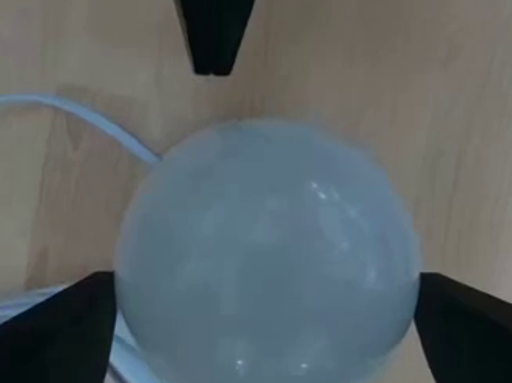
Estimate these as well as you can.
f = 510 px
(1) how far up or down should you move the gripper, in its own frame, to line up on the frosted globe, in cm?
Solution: up by 1.6
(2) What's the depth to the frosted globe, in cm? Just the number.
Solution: 9.0
